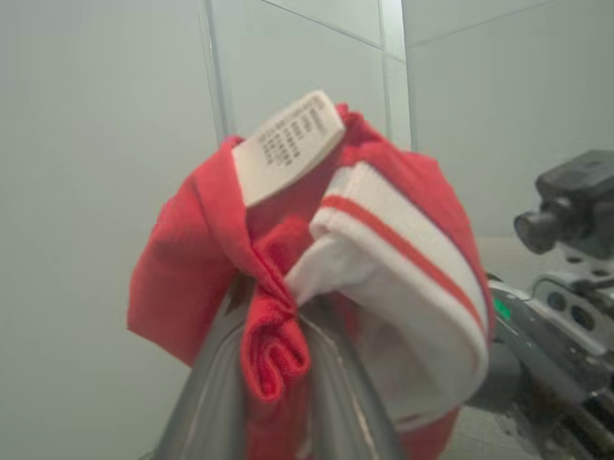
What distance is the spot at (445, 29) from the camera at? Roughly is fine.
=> 121 centimetres.
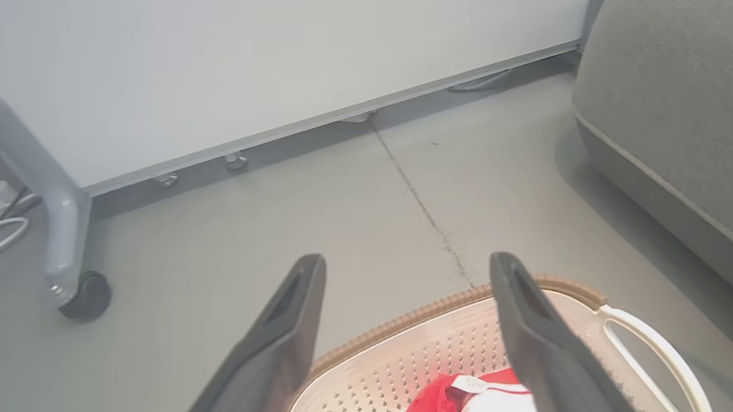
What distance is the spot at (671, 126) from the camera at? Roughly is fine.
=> 39 centimetres.
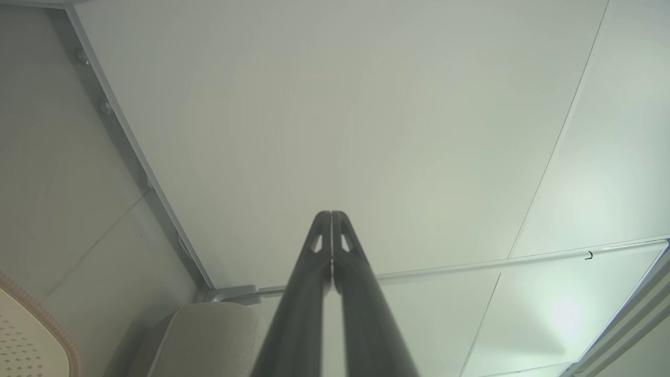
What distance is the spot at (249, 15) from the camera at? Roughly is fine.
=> 48 centimetres.
